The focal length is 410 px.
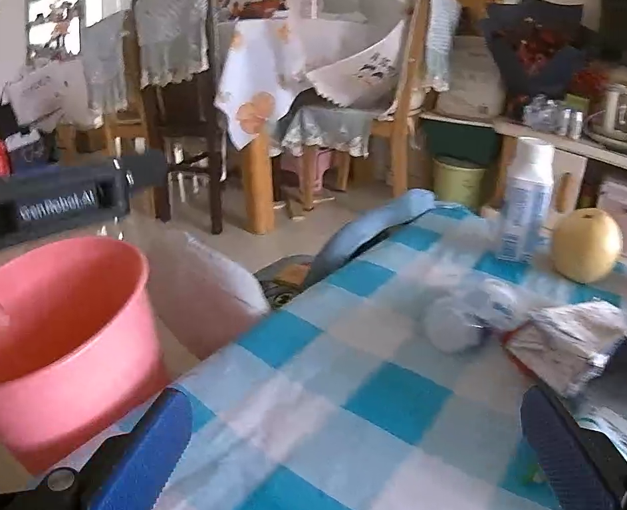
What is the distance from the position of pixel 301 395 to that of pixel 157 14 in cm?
138.8

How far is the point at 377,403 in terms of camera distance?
24.8 cm

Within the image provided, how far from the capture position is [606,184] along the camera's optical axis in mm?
1051

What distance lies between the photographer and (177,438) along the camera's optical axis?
0.10 m

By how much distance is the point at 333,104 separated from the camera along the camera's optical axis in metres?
1.43

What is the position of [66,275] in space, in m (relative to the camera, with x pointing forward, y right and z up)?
(0.364, -0.254, -0.017)

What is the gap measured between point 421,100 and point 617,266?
1.24m

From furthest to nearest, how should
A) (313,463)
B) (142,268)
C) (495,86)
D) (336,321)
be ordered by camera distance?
(495,86)
(336,321)
(142,268)
(313,463)

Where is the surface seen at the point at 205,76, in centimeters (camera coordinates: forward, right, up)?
(120.2, -35.7, 57.1)

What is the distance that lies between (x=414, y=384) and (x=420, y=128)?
1.44 meters

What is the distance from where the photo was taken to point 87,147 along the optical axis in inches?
120.47

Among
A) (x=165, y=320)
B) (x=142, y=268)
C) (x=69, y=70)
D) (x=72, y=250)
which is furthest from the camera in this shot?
(x=69, y=70)

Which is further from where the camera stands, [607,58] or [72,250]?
[607,58]

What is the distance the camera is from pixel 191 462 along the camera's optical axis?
0.688ft

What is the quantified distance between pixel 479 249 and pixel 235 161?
1.25 meters

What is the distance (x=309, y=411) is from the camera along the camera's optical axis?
0.804 feet

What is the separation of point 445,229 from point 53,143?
10.850 feet

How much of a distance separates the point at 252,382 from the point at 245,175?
48.60 inches

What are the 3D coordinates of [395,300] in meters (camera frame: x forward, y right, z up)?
(0.351, 0.072, -0.040)

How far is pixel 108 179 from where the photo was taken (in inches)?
4.97

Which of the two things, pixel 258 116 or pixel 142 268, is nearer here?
pixel 142 268

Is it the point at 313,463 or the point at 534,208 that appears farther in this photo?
the point at 534,208

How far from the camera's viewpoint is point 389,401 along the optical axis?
0.25 m
